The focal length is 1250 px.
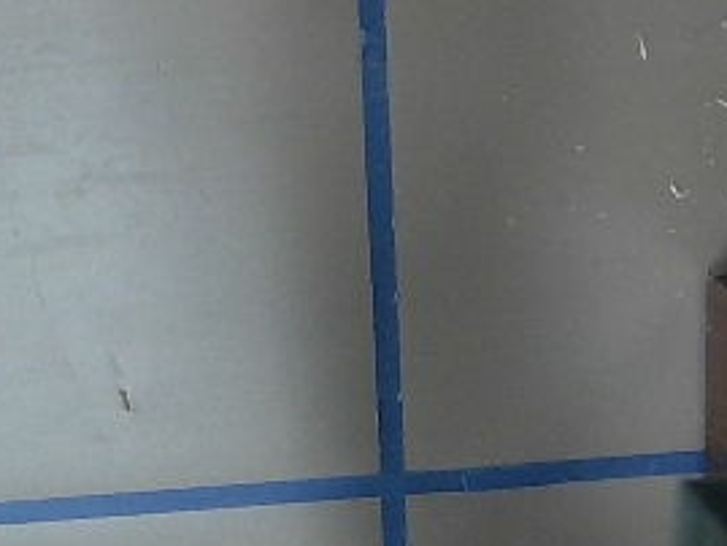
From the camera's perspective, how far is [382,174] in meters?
0.464

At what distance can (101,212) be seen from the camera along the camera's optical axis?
1.485 ft

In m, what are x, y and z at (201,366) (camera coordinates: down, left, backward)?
(0.035, 0.061, -0.472)

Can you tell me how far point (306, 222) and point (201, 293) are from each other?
1.86 inches

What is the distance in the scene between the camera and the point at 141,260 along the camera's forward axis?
459 millimetres

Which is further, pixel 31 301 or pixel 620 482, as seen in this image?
pixel 620 482

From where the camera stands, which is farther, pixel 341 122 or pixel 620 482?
pixel 620 482

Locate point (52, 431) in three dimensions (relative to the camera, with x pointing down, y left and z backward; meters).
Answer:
(0.061, 0.118, -0.470)

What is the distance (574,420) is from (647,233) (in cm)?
7.6

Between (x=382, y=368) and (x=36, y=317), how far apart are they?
13.2 centimetres

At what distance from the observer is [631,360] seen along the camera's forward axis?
49.5 cm

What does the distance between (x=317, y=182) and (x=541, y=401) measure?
0.398 ft

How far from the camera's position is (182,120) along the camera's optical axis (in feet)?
1.471

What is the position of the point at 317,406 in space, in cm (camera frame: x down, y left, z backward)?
(5.1, 1.8, -48.3)

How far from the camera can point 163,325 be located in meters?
0.466

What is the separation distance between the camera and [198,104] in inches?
17.62

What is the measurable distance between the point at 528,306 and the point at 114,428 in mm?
163

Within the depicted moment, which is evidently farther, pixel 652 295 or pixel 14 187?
pixel 652 295

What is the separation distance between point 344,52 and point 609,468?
0.191m

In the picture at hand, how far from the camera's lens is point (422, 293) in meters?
0.478

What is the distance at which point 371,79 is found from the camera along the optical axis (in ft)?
1.492
